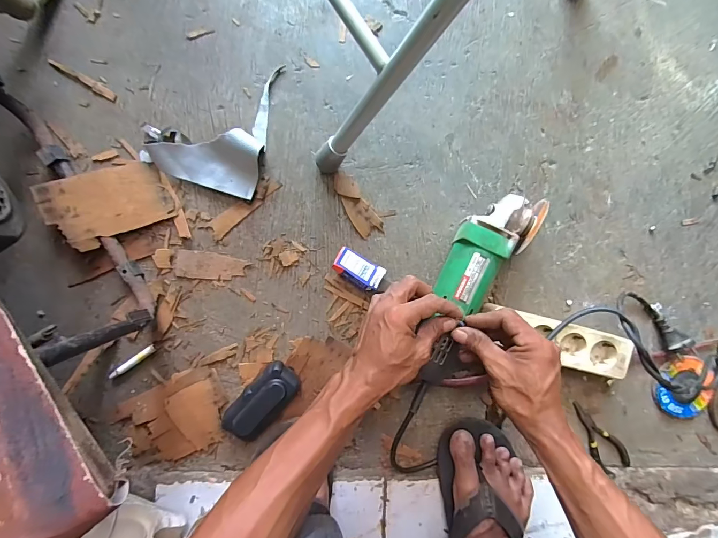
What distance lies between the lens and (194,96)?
1.519 ft

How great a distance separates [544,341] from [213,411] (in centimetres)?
40.6

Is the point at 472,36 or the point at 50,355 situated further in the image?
the point at 472,36

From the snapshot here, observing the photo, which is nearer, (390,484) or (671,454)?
(390,484)

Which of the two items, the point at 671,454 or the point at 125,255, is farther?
the point at 671,454

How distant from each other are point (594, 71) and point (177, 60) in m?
0.553

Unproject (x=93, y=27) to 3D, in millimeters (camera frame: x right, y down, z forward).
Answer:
(-328, -299, 451)

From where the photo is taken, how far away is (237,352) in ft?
1.573

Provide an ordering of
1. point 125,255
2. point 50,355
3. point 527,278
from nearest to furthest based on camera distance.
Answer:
point 50,355, point 125,255, point 527,278

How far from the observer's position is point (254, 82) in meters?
0.470

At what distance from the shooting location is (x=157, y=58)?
457 millimetres

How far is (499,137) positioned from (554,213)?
130 millimetres

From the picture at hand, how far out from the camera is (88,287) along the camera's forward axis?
1.516 feet

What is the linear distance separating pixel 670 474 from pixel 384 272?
0.524m

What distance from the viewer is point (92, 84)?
17.71 inches

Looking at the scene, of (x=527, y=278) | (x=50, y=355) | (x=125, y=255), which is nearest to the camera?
(x=50, y=355)

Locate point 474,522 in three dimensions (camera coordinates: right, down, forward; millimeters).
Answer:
(142, 310, 448)

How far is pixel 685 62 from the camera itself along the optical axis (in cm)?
51.0

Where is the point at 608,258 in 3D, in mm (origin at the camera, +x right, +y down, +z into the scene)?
(353, -15, 516)

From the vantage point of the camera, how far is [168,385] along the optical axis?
469 mm

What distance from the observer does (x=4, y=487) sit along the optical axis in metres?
0.230

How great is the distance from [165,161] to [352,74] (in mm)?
260

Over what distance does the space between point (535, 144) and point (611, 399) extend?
38.0 cm
